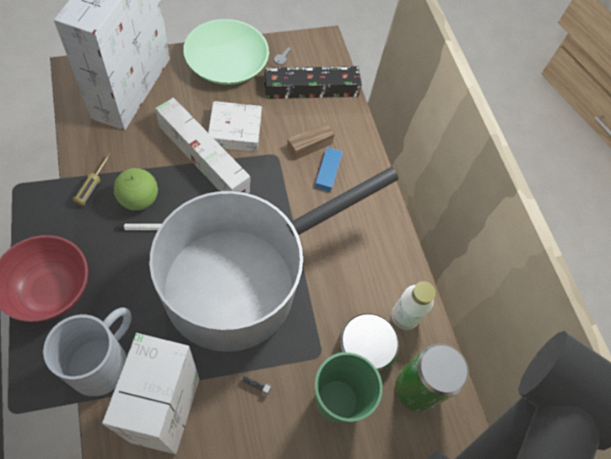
* **the pot near (236, 264) camera distance:** 0.86 m.
* **point (257, 112) z distance from camera:** 0.97 m.
* **depth to the can near (370, 340):** 0.79 m.
* **lens-to-box near (114, 46) distance:** 0.83 m.
* **the bowl near (39, 278) distance from viewpoint:** 0.82 m.
* **point (181, 435) camera range:** 0.74 m.
